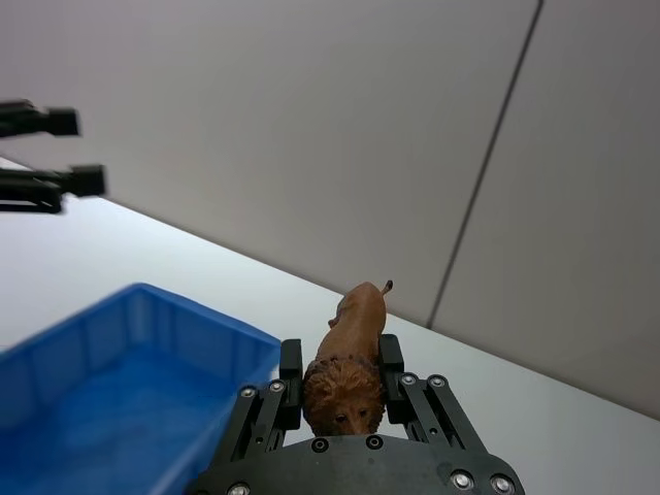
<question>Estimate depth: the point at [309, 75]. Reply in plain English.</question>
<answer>52.3 centimetres or so.</answer>
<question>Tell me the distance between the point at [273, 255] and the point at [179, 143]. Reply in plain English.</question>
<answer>About 23.4 centimetres apart.</answer>
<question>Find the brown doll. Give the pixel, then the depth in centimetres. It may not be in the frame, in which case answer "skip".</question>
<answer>[351, 356], 14.9 centimetres</answer>
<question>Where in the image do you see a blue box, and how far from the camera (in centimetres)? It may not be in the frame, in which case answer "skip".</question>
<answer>[114, 321], 39.5 centimetres</answer>
